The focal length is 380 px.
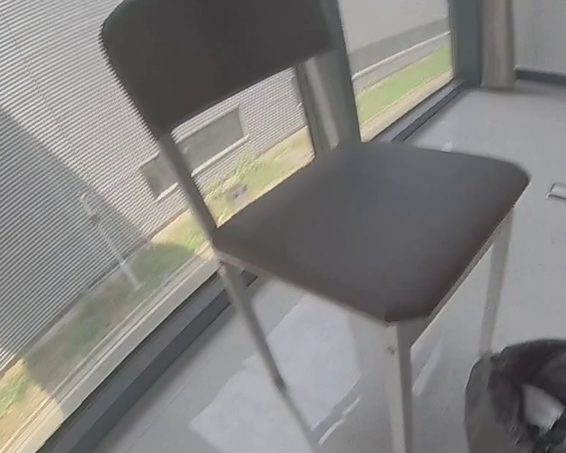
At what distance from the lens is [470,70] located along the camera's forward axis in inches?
89.47

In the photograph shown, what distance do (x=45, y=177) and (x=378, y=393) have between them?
85.1cm

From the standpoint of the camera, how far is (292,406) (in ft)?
2.498

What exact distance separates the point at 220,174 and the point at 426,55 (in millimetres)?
1547

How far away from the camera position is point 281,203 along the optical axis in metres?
0.595

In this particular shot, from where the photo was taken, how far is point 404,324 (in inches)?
14.66

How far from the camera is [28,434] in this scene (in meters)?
0.726

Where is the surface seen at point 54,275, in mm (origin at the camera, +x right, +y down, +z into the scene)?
(-516, 83, 792)

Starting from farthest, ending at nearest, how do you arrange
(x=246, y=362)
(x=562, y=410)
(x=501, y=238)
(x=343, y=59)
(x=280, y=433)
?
1. (x=343, y=59)
2. (x=246, y=362)
3. (x=280, y=433)
4. (x=501, y=238)
5. (x=562, y=410)

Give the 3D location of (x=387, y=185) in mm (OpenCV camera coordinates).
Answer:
(151, -63, 556)

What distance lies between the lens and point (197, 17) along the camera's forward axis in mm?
534

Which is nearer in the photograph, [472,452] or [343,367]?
[472,452]

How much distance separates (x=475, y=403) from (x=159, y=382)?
776 millimetres

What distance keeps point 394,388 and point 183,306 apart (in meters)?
0.738

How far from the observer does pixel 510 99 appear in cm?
207.2

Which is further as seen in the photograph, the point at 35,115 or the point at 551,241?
the point at 551,241

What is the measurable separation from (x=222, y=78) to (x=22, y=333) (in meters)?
0.673

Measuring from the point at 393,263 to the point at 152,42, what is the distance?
423 mm

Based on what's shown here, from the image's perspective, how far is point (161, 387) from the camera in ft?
2.942

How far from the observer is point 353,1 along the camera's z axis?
145.5cm

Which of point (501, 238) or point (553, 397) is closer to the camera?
point (553, 397)

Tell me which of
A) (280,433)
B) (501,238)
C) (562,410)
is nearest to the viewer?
(562,410)

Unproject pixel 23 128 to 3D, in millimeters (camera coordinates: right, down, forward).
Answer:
(-518, -227, 710)
